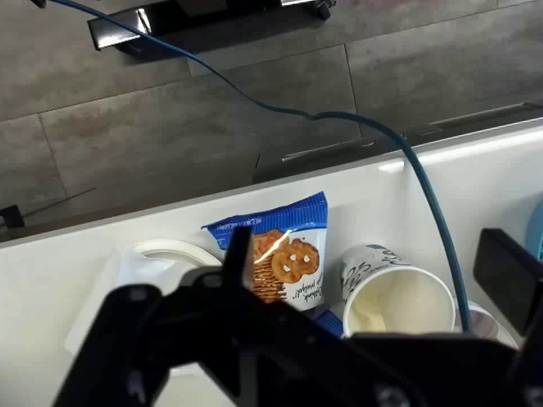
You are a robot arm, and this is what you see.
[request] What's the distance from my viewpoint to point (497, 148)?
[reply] ~41.8 cm
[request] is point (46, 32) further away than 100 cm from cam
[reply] yep
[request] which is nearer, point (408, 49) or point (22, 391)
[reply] point (22, 391)
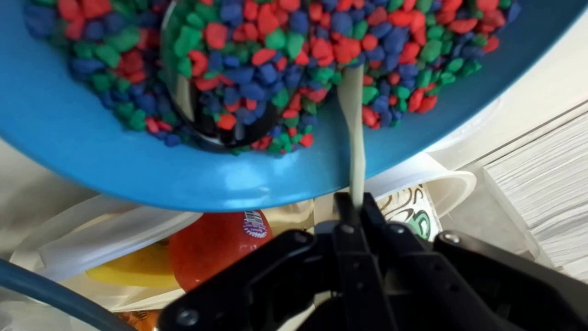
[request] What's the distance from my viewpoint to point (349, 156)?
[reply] ~15.0 cm
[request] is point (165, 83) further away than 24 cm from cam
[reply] nope
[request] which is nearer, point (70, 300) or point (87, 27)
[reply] point (87, 27)
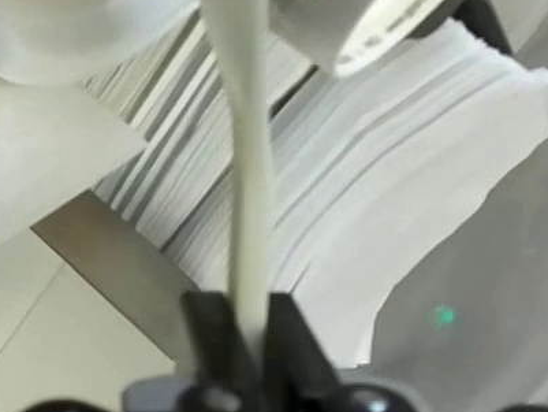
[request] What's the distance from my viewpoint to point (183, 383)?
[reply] ~14.3 cm
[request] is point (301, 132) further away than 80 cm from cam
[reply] nope
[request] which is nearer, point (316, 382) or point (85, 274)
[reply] point (316, 382)
